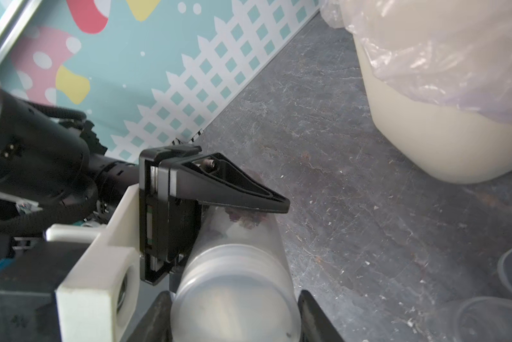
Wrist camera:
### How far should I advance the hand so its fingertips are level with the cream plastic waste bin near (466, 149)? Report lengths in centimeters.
about 14.3 centimeters

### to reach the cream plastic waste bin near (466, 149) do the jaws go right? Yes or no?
yes

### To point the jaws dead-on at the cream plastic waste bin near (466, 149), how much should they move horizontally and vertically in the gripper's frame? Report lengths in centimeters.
right 22.4 centimeters, up 2.4 centimeters

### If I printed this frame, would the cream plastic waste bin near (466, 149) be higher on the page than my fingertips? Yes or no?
yes

